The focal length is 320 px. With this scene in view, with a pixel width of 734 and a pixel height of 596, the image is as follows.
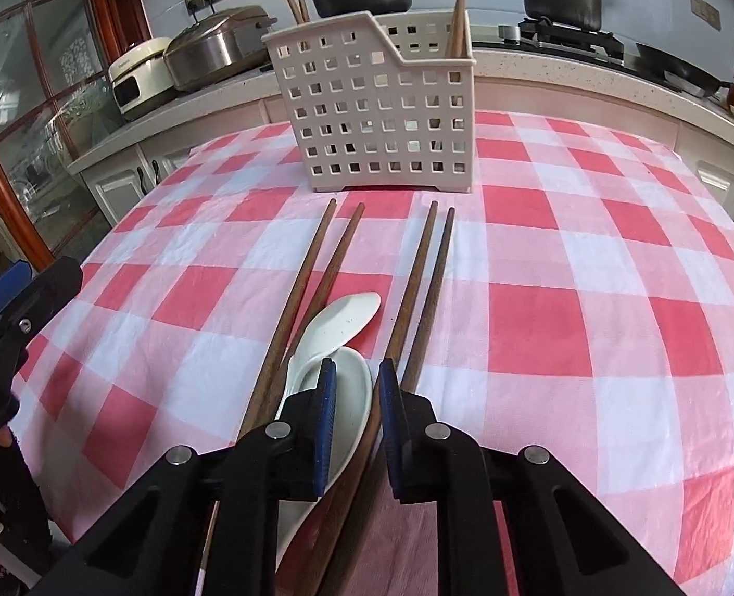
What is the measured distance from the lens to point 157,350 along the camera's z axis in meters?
0.179

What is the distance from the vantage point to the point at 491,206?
22.3 cm

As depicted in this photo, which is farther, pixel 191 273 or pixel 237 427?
pixel 191 273

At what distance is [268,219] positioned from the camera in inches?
10.11

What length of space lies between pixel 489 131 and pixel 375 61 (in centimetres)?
21.4

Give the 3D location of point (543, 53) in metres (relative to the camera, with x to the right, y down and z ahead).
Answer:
(0.280, -0.377, 0.335)

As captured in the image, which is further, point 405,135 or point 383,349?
point 405,135

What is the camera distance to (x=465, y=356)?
0.481ft

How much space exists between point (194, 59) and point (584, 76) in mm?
830

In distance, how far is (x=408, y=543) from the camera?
9.5 cm

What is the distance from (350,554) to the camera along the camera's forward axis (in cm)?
9.3

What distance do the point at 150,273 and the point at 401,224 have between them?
0.222m

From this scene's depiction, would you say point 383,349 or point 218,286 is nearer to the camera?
point 383,349

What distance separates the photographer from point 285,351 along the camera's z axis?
0.542 feet

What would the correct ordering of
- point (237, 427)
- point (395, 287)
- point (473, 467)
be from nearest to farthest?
point (473, 467)
point (237, 427)
point (395, 287)

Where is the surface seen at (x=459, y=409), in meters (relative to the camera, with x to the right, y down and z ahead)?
(0.041, 0.049, 0.130)

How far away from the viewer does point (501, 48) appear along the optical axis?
0.353m

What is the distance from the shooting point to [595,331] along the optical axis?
5.51 inches

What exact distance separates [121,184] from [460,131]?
90.9 cm

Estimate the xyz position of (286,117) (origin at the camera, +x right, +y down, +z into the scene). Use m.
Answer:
(-0.136, -0.308, 0.475)

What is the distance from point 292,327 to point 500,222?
0.512ft

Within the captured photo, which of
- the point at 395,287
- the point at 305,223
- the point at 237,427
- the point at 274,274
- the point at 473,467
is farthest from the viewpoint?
the point at 305,223

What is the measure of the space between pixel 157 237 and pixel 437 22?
0.341 metres
